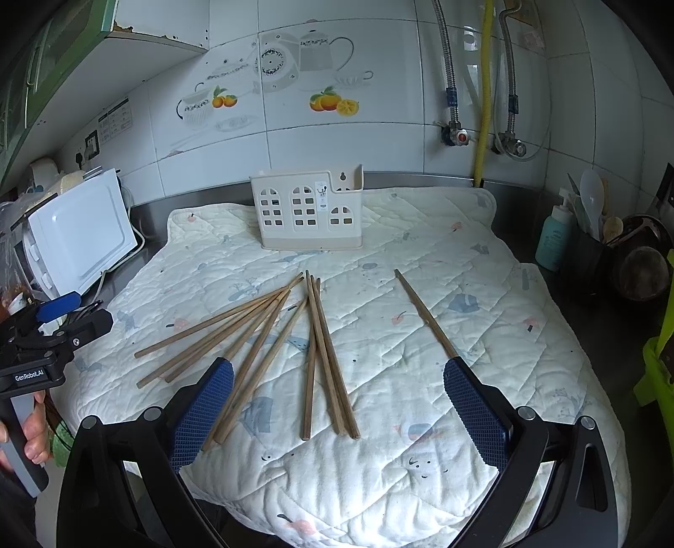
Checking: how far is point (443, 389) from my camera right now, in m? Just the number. 0.215
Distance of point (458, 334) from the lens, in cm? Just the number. 26.8
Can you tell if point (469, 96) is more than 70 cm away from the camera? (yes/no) No.
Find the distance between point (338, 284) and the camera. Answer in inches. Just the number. 14.6
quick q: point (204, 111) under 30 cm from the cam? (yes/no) No.
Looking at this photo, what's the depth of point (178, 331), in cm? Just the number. 30.1
